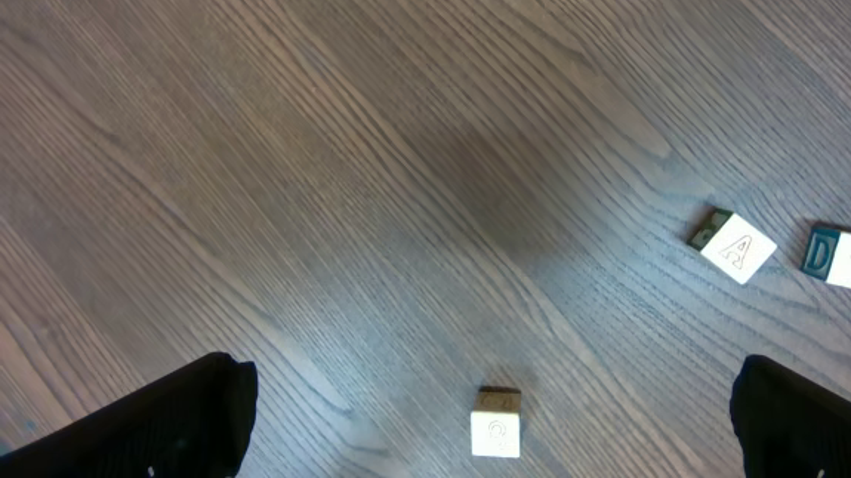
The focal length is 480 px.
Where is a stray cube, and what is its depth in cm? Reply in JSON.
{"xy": [495, 416], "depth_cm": 30.1}
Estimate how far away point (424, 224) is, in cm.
32.6
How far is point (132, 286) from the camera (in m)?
0.366
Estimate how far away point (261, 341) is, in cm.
35.3
